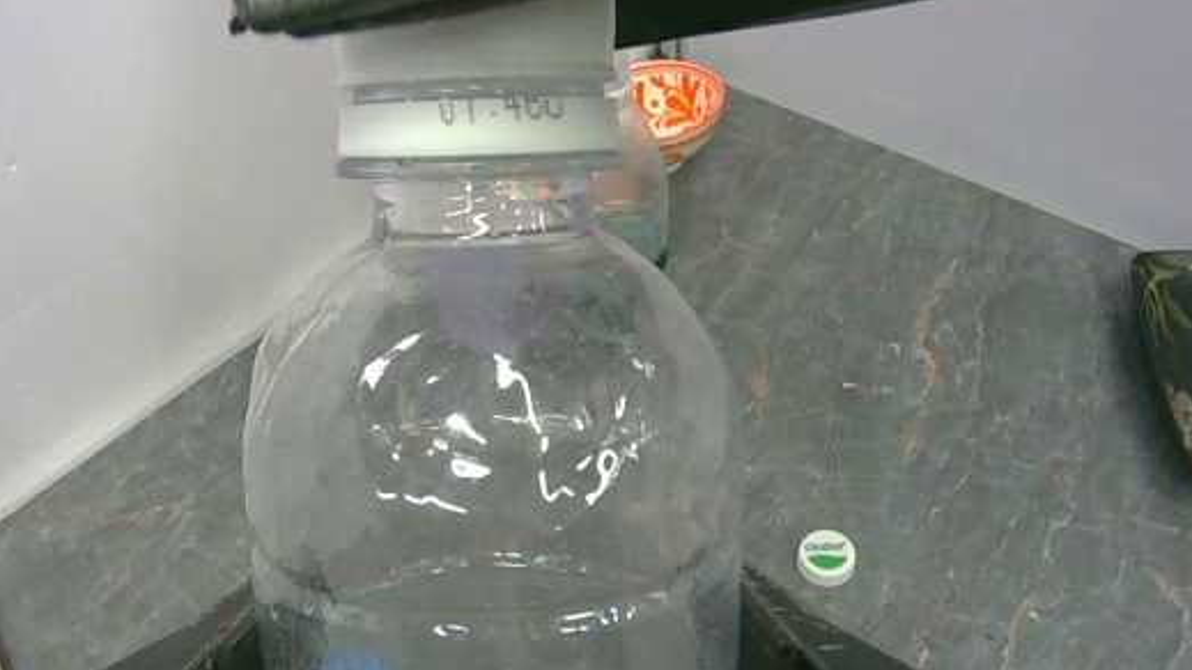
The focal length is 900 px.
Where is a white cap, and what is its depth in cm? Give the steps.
Position in the image: (825, 554)
Opposite edges: (798, 558), (855, 558)
Apparent size = 855 - 798 = 57 px
Actual size ~ 3.2 cm
Depth = focal length * actual size / apparent size = 900 * 3.2 / 57 = 50.5 cm
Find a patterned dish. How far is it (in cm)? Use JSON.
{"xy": [683, 99], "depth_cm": 76.7}
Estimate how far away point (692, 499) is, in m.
0.093
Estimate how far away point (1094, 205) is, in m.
0.668
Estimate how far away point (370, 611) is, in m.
0.088
